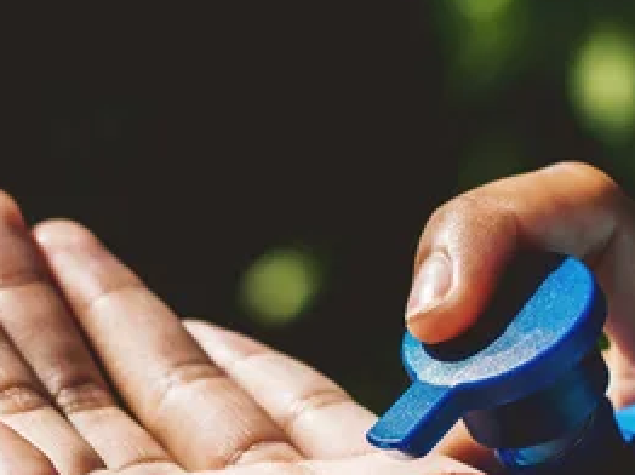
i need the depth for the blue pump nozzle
396 mm

